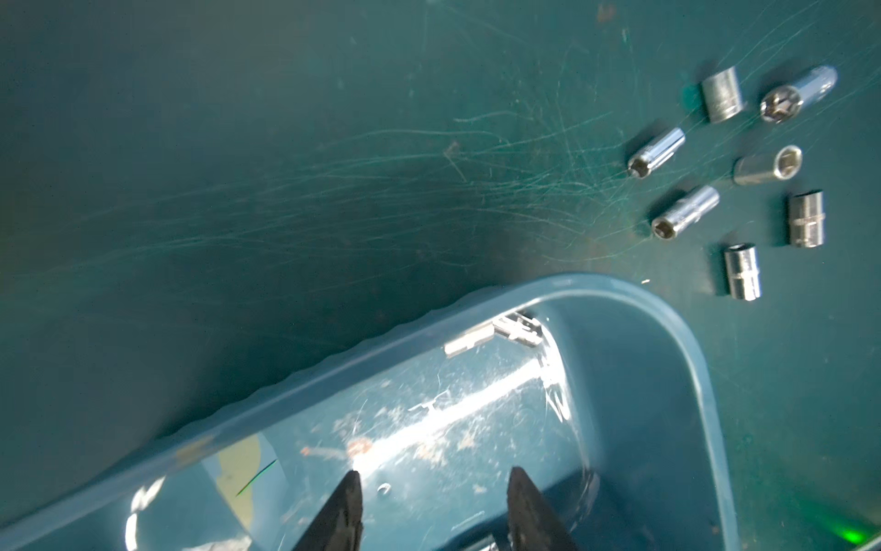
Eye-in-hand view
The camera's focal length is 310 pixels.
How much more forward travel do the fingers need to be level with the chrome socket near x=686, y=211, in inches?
approximately 3.3 in
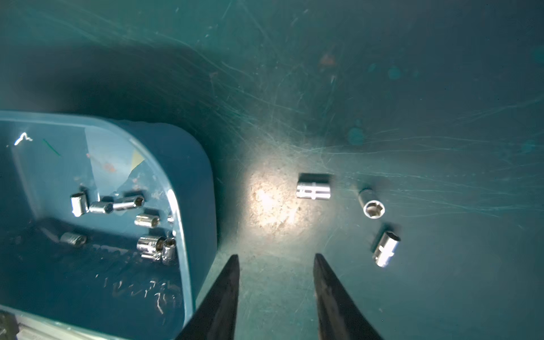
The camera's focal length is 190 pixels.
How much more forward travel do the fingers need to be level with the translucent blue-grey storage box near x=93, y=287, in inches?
approximately 2.1 in
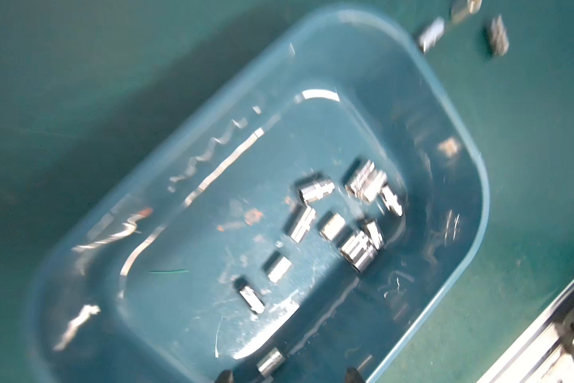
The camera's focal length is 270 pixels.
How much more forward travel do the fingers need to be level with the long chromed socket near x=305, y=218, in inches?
approximately 4.6 in
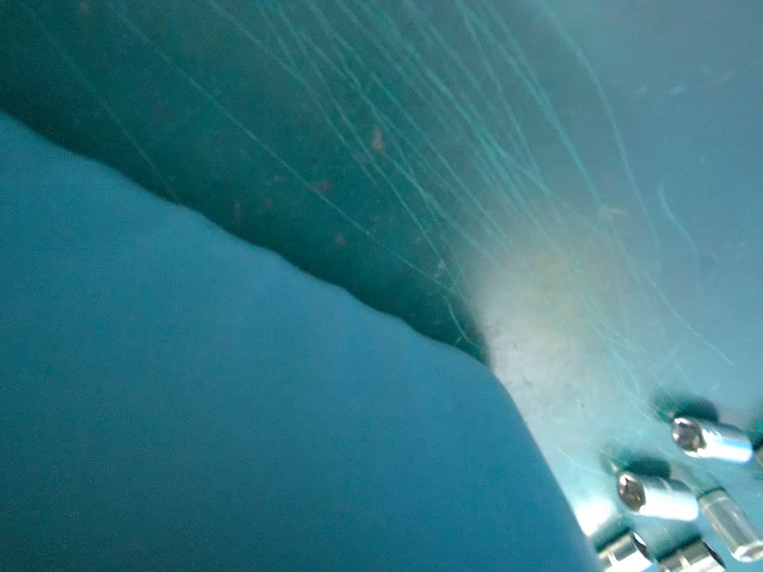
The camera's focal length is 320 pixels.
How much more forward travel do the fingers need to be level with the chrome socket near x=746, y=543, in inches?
approximately 0.3 in
